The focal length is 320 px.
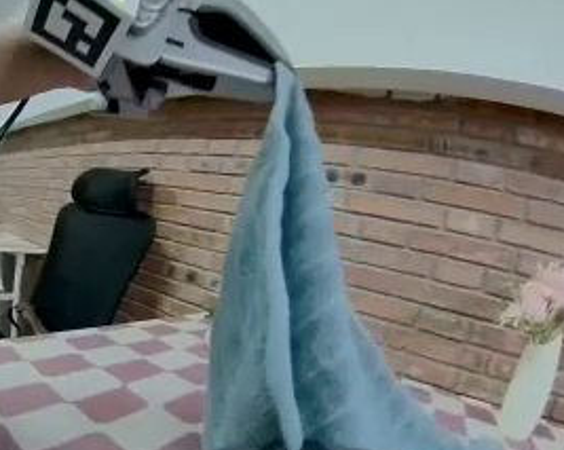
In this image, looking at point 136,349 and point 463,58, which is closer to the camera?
point 136,349

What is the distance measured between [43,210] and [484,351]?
2019mm

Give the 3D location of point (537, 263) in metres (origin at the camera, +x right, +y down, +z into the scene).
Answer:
(0.562, 0.062, 0.582)

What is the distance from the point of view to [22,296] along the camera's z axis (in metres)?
1.376

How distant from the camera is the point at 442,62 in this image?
0.620 meters

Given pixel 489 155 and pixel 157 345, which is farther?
pixel 489 155

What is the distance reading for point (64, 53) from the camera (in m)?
0.193

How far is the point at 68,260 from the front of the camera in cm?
101.6

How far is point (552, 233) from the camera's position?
1.897 feet

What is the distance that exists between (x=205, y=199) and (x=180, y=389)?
67.3 cm

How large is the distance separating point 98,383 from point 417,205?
0.727 m

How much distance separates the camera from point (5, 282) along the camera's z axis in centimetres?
130.6

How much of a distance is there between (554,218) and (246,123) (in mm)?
866

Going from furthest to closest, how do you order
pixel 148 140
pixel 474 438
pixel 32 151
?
pixel 32 151 → pixel 148 140 → pixel 474 438

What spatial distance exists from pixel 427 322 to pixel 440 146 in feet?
1.378

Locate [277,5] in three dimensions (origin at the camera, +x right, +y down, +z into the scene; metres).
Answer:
(-0.018, -0.619, 0.842)

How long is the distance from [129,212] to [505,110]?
3.654 feet

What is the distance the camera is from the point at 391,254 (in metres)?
0.732

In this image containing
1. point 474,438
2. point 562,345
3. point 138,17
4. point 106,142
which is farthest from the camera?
point 106,142

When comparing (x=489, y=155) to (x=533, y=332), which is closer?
(x=533, y=332)

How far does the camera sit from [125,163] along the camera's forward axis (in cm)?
123.3

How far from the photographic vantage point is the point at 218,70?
0.750ft

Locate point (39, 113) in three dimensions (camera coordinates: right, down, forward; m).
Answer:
(-1.275, -0.638, 1.488)
